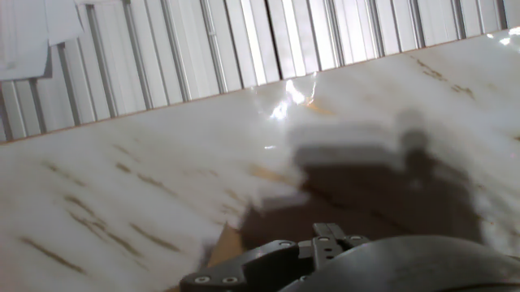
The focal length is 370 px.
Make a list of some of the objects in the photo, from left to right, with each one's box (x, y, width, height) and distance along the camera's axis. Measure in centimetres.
1. white paper sheet: [0, 0, 49, 80]; 43.8 cm
2. white paper sheet: [45, 0, 39, 45]; 43.7 cm

